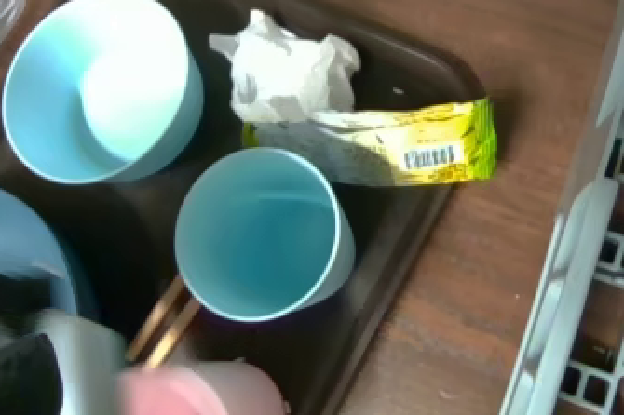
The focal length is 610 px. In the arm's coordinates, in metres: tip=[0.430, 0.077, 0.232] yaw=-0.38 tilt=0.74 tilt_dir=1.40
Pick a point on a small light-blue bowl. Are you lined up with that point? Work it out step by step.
Small light-blue bowl: pixel (103, 101)
Spot straight below the gripper: (458, 359)
Gap right in the image ≈ -0.226 m
Gap up in the image ≈ 0.162 m
Image right, in the arm's axes = (cos(yaw), sin(yaw)) = (cos(-0.38), sin(-0.38)) = (0.929, -0.371)
Image up, in the arm's axes = (-sin(yaw), cos(yaw)) = (0.371, 0.929)
Move = gap right × image right + gap up × image up = -0.226 × (0.929, -0.371) + 0.162 × (0.371, 0.929) = (-0.150, 0.234) m
Goal = tip + move = (0.430, 0.077) + (-0.150, 0.234) = (0.280, 0.311) m
Length of the move = √((-0.150)² + 0.234²) = 0.278 m
Lined up (within 0.02 m)? 0.278 ≥ 0.02, so no
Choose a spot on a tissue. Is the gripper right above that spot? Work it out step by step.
Tissue: pixel (293, 71)
Spot straight below the gripper: (458, 359)
Gap right in the image ≈ -0.086 m
Gap up in the image ≈ 0.158 m
Image right, in the arm's axes = (cos(yaw), sin(yaw)) = (cos(-0.38), sin(-0.38)) = (0.929, -0.371)
Image up, in the arm's axes = (-sin(yaw), cos(yaw)) = (0.371, 0.929)
Move = gap right × image right + gap up × image up = -0.086 × (0.929, -0.371) + 0.158 × (0.371, 0.929) = (-0.021, 0.179) m
Goal = tip + move = (0.430, 0.077) + (-0.021, 0.179) = (0.409, 0.256) m
Length of the move = √((-0.021)² + 0.179²) = 0.180 m
Lined up (within 0.02 m)? 0.180 ≥ 0.02, so no
